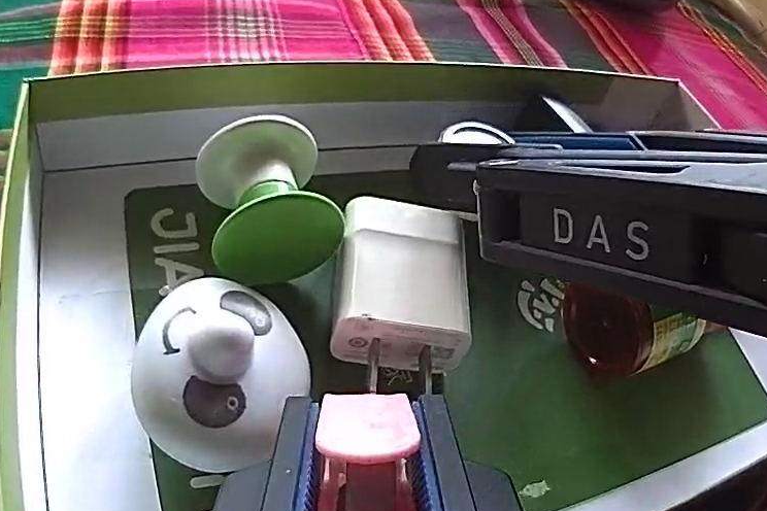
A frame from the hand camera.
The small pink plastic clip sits 10.7 centimetres from the camera.
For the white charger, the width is 3.2 centimetres.
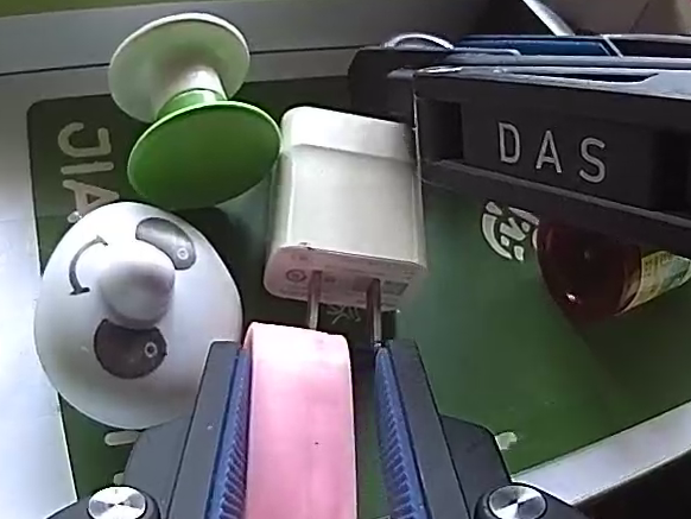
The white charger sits 14.7 centimetres from the camera.
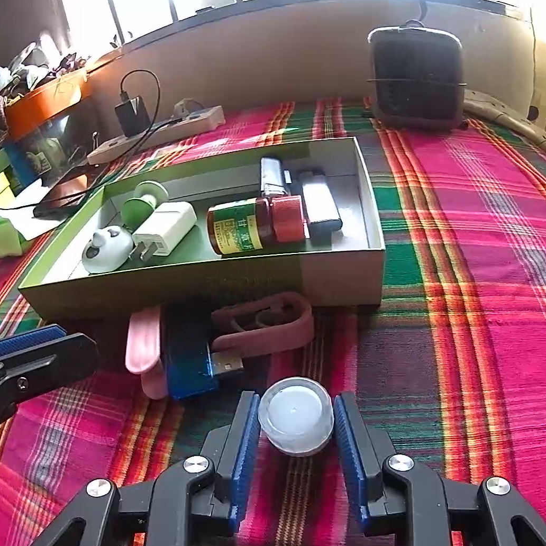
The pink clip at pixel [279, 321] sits 14.4 centimetres from the camera.
